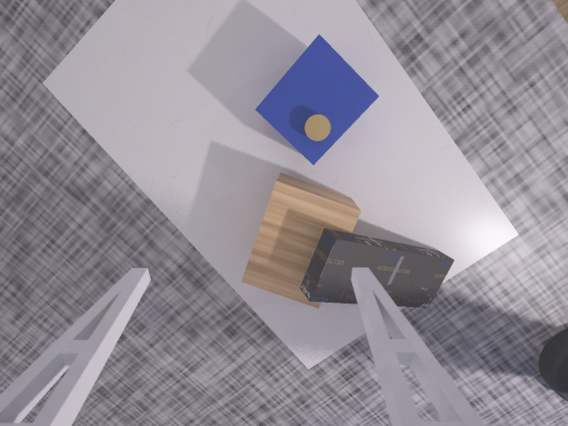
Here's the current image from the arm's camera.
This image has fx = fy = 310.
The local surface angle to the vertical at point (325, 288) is 63 degrees.
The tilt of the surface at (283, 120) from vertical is 90 degrees.
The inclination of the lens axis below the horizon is 75 degrees.
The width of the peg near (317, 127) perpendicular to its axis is 0.019 m.
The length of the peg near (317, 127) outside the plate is 0.010 m.
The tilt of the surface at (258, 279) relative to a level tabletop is 0 degrees.
